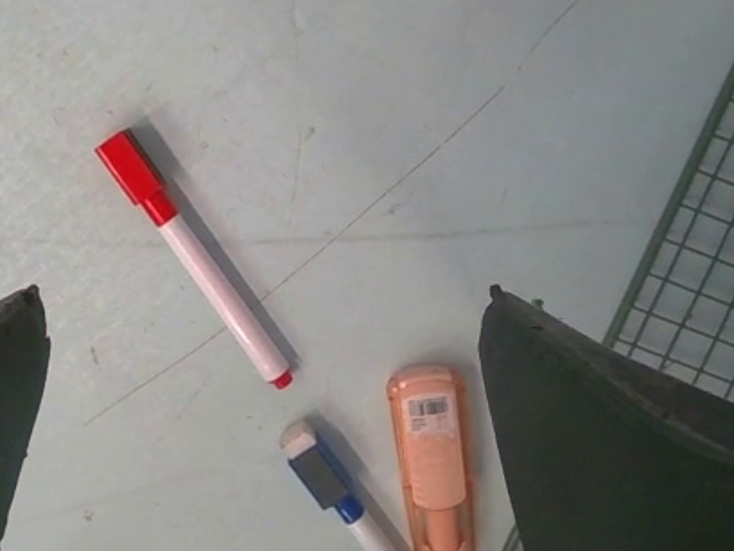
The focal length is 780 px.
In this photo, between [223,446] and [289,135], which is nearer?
[289,135]

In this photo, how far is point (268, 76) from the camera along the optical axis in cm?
25.5

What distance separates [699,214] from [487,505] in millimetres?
128

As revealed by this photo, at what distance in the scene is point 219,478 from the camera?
287 mm

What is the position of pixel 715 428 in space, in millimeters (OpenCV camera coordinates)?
(37, 16, 90)

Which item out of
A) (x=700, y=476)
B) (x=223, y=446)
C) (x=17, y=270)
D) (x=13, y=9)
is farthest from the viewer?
(x=223, y=446)

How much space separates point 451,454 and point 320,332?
6.1 cm

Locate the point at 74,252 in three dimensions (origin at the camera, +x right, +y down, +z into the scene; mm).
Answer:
(-103, -8, 262)

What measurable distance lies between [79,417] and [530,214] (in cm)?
17.7

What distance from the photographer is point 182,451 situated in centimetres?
28.4

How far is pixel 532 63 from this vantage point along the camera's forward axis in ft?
0.86

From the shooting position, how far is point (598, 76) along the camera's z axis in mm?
266

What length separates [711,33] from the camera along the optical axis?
0.873ft

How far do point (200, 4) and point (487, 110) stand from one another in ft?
0.34

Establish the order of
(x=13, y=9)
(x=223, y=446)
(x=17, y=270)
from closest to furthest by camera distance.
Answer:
1. (x=13, y=9)
2. (x=17, y=270)
3. (x=223, y=446)

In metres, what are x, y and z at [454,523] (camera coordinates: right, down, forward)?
(0.030, 0.087, 0.286)

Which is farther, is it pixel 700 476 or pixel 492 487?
pixel 492 487

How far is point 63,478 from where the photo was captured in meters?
0.28

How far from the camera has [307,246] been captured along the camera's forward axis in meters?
0.27

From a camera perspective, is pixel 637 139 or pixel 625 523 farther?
pixel 637 139

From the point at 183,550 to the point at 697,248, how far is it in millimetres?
215

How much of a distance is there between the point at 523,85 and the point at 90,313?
16.9cm

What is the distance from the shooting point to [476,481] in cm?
29.6
